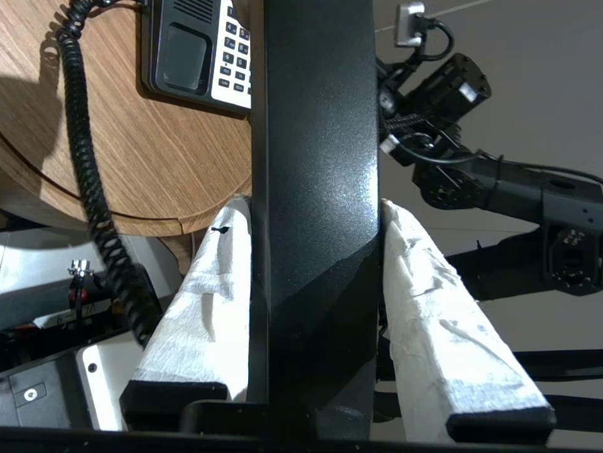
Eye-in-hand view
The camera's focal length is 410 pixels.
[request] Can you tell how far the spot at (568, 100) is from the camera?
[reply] Close to 0.818m.
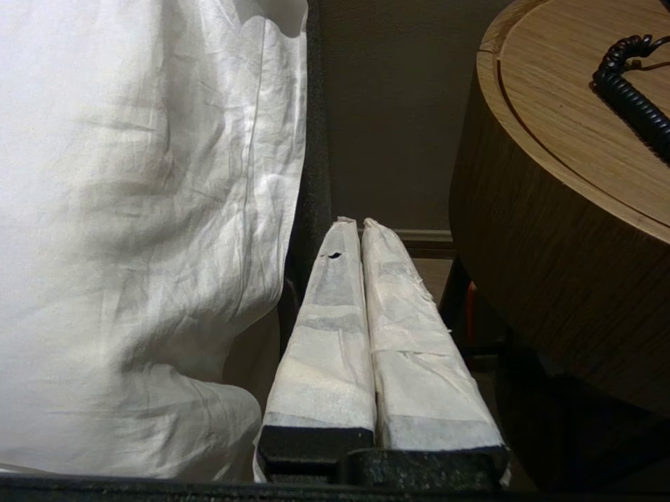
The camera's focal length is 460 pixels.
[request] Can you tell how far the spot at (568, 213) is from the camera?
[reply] Close to 0.285m.
